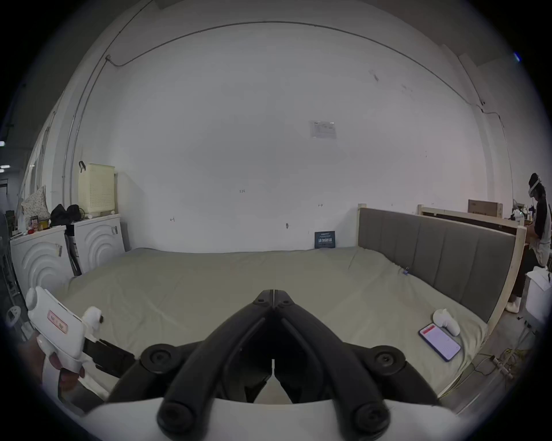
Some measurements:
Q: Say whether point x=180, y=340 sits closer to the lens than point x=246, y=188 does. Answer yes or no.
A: Yes
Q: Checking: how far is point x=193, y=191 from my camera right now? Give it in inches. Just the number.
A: 47.0
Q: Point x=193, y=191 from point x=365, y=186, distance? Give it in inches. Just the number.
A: 56.2
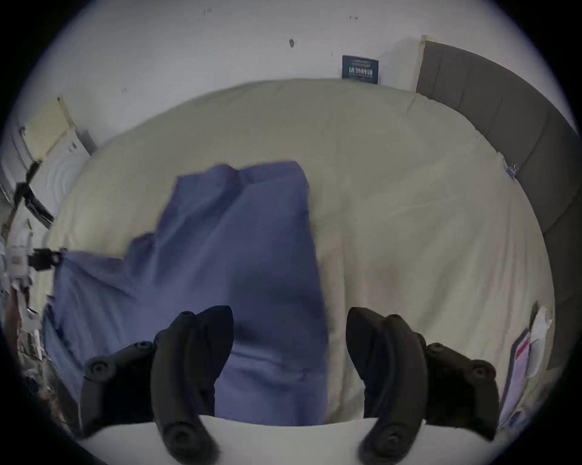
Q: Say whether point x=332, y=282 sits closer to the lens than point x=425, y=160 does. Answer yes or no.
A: Yes
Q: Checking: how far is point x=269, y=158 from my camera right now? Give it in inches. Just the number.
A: 7.9
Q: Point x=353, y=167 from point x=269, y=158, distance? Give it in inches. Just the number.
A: 4.0
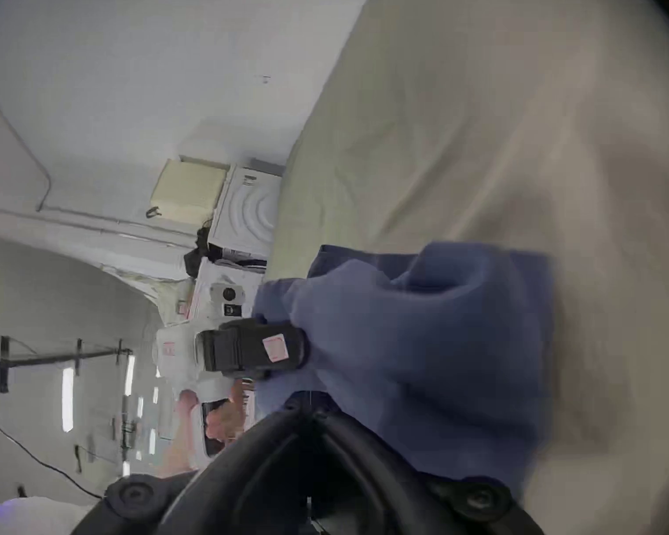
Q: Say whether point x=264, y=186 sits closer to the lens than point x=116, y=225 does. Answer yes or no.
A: Yes
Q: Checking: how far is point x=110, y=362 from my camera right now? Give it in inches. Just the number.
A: 114.5
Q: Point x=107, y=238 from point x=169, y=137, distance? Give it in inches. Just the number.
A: 47.5
